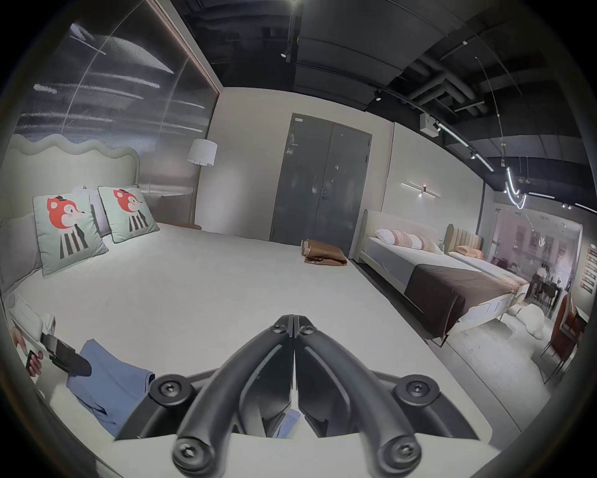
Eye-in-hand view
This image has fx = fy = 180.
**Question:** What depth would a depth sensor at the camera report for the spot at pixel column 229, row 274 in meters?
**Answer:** Approx. 0.71 meters

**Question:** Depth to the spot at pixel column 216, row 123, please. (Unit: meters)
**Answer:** Approx. 2.40 meters

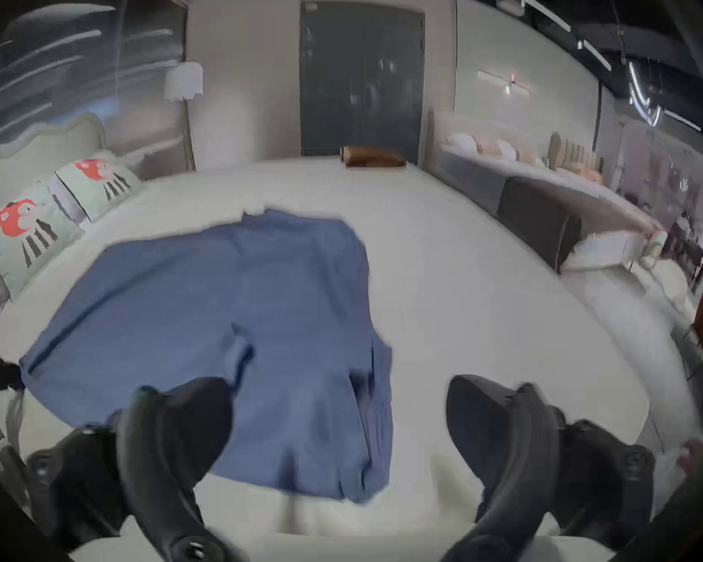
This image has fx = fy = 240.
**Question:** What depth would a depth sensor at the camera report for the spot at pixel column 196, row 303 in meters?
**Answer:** Approx. 0.28 meters

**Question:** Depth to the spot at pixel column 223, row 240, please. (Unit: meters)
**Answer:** Approx. 0.41 meters

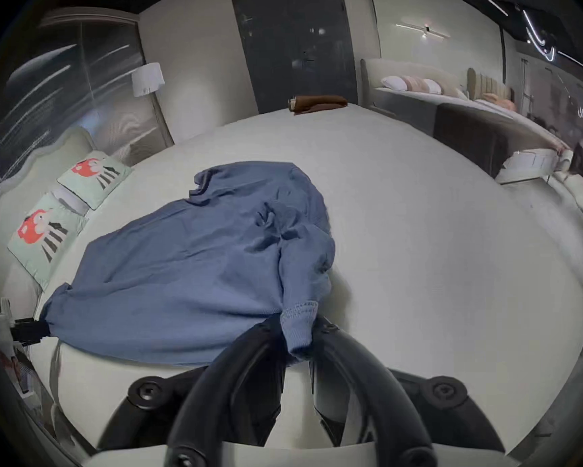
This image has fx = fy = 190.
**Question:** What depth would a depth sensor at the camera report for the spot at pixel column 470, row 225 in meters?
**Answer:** Approx. 0.18 meters

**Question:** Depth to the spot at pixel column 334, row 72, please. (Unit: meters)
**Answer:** Approx. 2.00 meters

